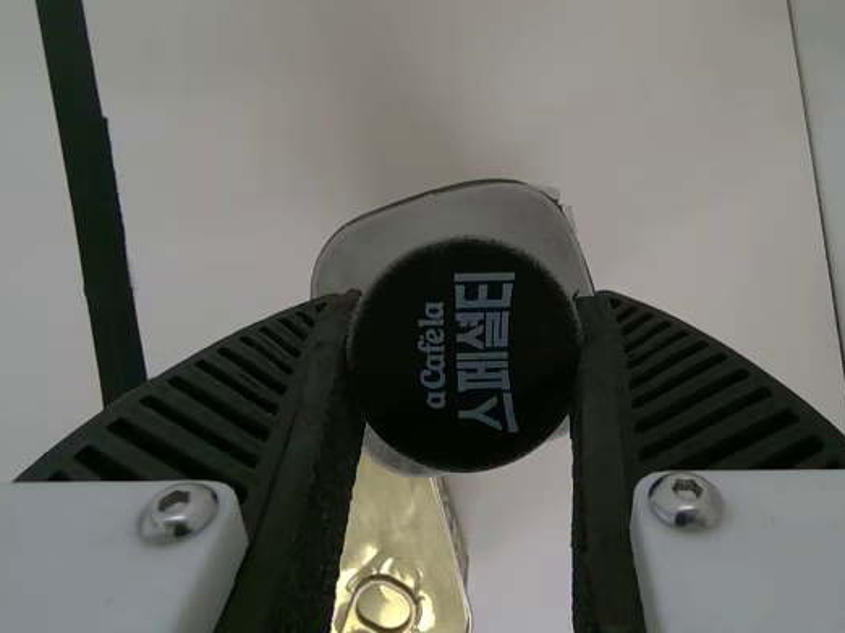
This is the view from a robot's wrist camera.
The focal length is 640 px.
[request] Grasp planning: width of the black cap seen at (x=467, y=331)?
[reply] 35 mm
